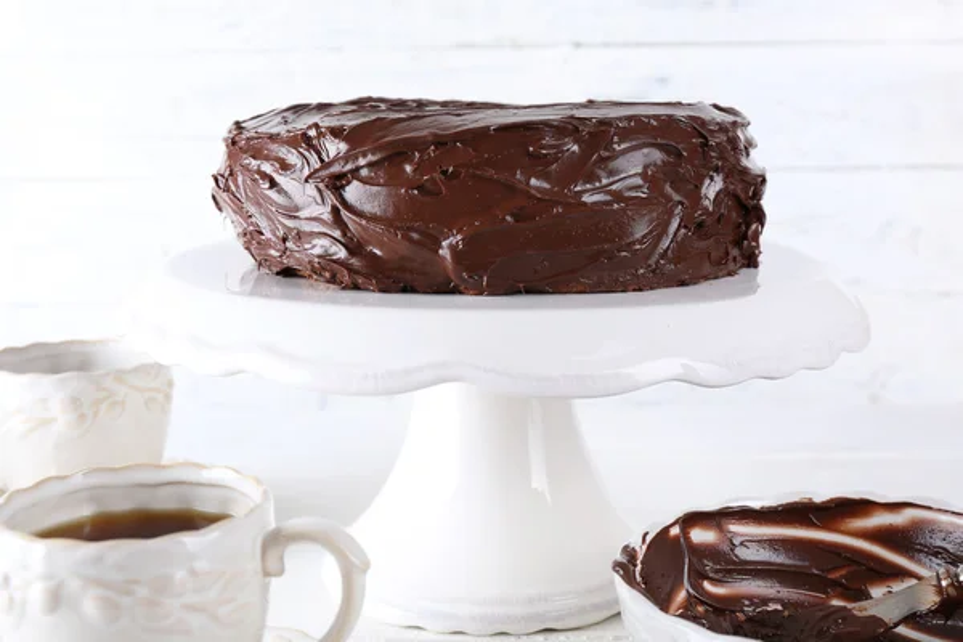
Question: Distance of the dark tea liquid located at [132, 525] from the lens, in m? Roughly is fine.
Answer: Approximately 0.70 m

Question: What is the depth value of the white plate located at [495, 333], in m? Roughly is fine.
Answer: Approximately 0.69 m

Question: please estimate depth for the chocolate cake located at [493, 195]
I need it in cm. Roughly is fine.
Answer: Approximately 74 cm

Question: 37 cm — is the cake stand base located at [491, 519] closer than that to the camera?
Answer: No

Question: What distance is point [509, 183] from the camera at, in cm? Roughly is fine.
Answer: Approximately 73 cm

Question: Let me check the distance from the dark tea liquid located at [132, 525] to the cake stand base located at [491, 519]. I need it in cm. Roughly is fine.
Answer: Approximately 20 cm

